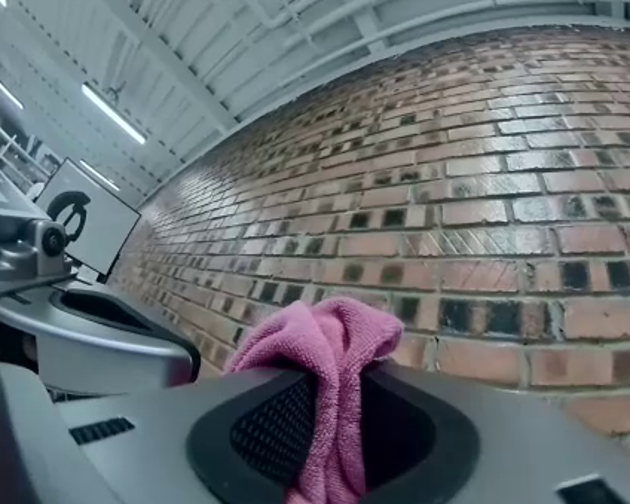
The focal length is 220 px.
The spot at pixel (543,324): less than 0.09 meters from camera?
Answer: No.
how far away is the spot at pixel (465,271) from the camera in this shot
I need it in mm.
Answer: Approximately 295 millimeters.
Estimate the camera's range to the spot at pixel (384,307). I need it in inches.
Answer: Approximately 13.7 inches.
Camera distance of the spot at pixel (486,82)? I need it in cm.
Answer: Approximately 46.2 centimeters.
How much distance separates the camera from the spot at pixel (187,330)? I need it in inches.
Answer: Approximately 25.5 inches.
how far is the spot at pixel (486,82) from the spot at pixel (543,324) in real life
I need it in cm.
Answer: Approximately 70.9 centimeters.
